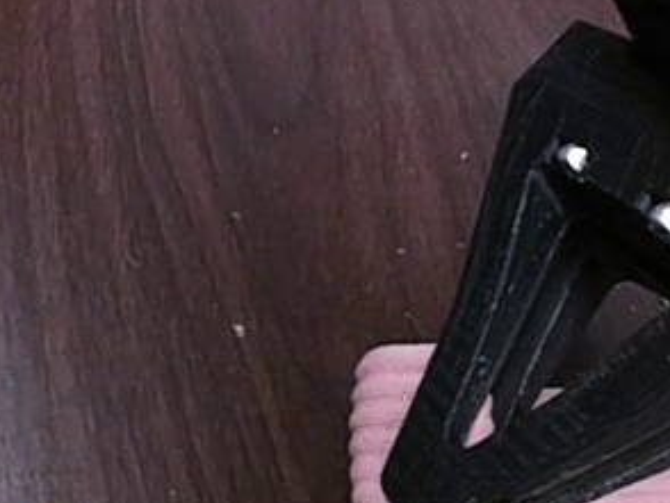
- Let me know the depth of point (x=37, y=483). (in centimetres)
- About 12.6 centimetres.
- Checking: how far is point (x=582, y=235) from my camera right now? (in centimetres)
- Point (x=582, y=235) sits about 13.3 centimetres away.
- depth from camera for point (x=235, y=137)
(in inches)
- Depth: 7.2 inches.
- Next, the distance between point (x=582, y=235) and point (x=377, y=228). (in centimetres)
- I'd say 5.9 centimetres.
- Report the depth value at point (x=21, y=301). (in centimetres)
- Roughly 14.5 centimetres.
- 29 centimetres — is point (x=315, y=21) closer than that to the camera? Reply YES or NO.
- YES
